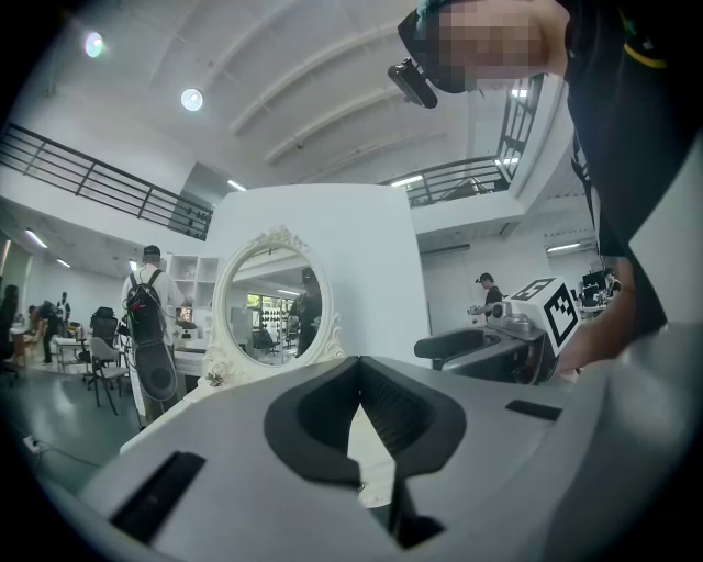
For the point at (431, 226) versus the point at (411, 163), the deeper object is the point at (411, 163).
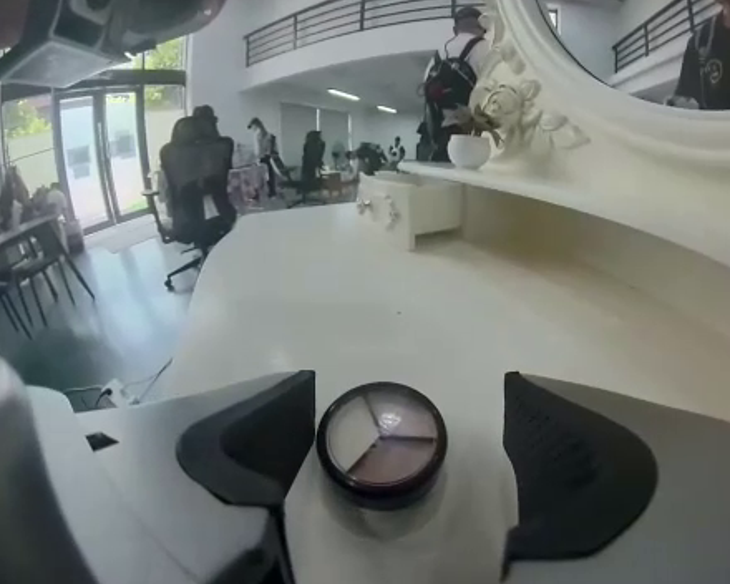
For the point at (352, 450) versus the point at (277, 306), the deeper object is the point at (277, 306).
